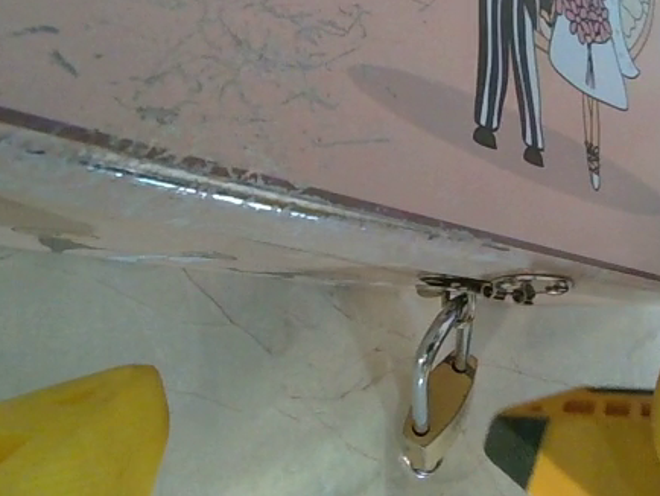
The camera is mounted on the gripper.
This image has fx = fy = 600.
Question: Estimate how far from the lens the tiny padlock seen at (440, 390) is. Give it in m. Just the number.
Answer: 0.173

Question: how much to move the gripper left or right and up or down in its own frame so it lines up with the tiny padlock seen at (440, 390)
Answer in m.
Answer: right 0.010, then down 0.060

